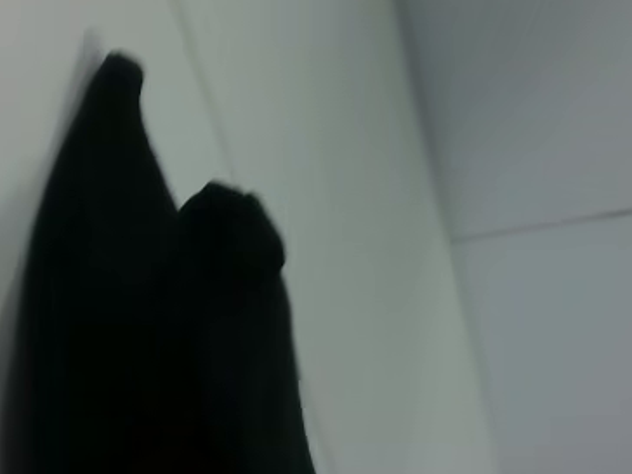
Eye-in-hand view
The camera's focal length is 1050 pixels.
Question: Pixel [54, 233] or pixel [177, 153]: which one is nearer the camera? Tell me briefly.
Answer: Out of pixel [54, 233] and pixel [177, 153], closest to the camera is pixel [54, 233].

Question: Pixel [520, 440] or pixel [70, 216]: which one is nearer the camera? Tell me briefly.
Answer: Out of pixel [520, 440] and pixel [70, 216], closest to the camera is pixel [70, 216].

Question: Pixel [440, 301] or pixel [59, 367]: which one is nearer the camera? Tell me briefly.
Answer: Out of pixel [440, 301] and pixel [59, 367], closest to the camera is pixel [59, 367].

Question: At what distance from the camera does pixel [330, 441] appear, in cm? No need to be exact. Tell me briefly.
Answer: Pixel [330, 441] has a depth from the camera of 50 cm.

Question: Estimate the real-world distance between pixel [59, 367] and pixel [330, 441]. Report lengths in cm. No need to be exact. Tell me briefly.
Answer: A string stretched from pixel [59, 367] to pixel [330, 441] would measure 28 cm.

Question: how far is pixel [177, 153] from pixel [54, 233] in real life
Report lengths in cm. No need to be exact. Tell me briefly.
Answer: The Euclidean distance from pixel [54, 233] to pixel [177, 153] measures 11 cm.

